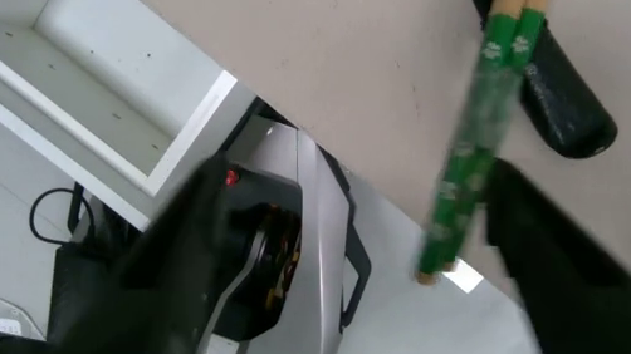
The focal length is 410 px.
Prompt: Which of the two, pixel <341, 210> or the spoon at <556, 93>, is further from the camera?
Response: pixel <341, 210>

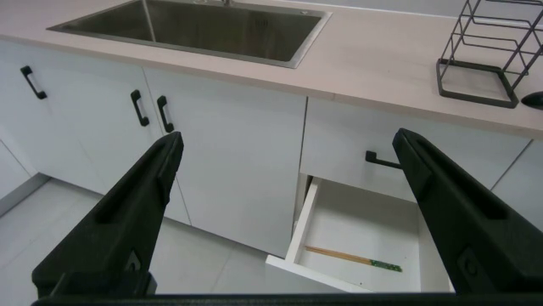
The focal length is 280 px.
Prompt: Which of the two, the spoon at <534, 99> or pixel <403, 70>, is further from the camera?
Response: pixel <403, 70>

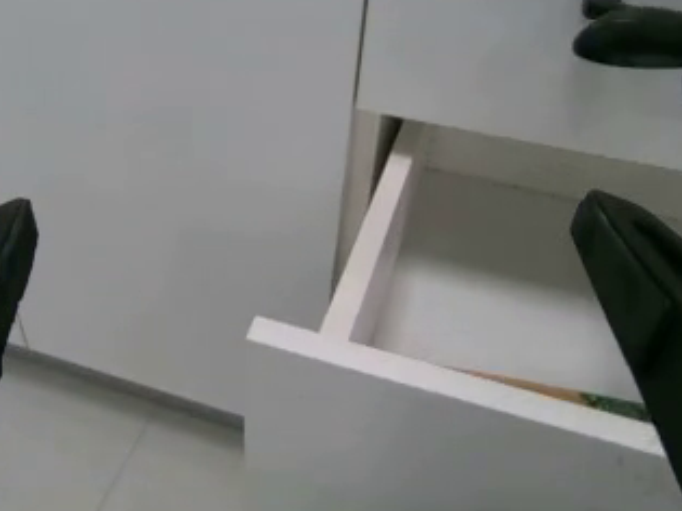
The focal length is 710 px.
Prompt: Which of the two, the drawer at <360, 286> or the spoon at <663, 40>, is further from the camera?
Response: drawer

